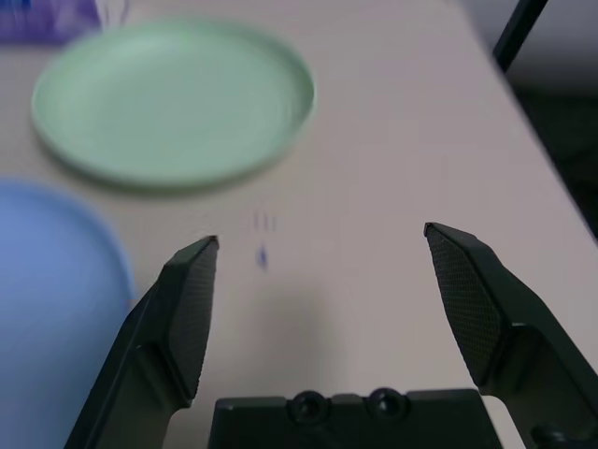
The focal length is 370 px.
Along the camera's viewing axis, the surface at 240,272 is nine inches out.
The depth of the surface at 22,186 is nine inches.
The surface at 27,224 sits nine inches from the camera.
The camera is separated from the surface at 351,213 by ten inches.
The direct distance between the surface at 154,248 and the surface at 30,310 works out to three inches.
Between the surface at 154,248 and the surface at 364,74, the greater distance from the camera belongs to the surface at 364,74.
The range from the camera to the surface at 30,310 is eight inches.
